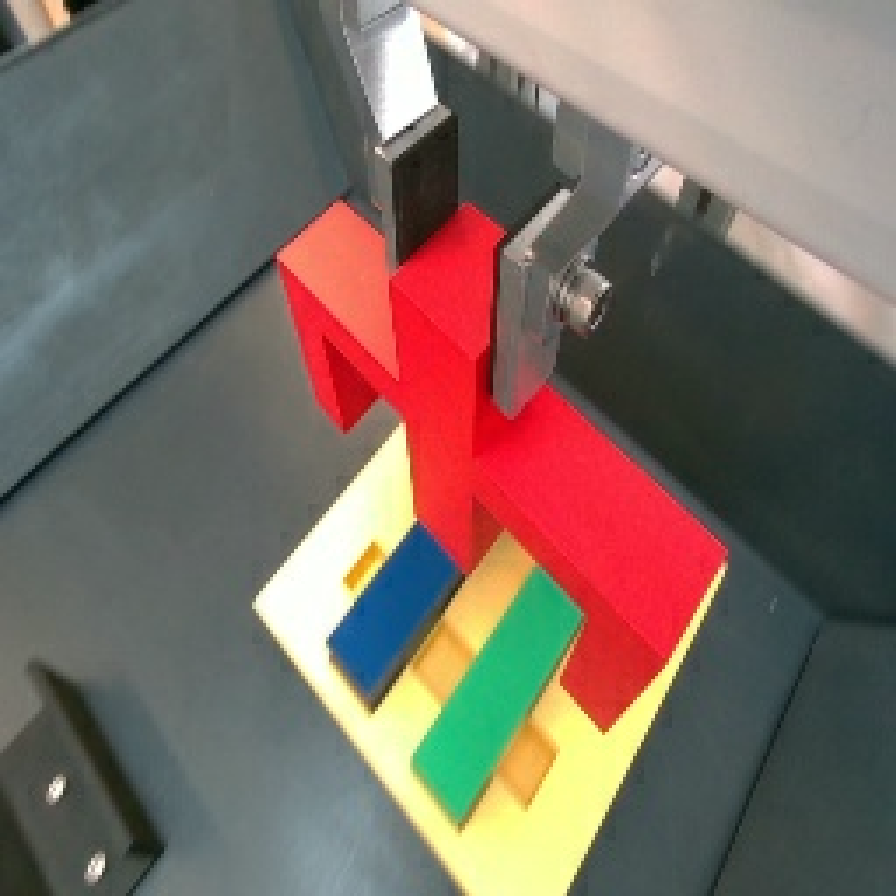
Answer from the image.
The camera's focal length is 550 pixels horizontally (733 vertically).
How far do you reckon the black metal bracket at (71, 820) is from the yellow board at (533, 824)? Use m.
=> 0.300m.
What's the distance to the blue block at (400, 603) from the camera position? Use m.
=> 0.337m.
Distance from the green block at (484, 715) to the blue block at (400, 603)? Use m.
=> 0.070m.
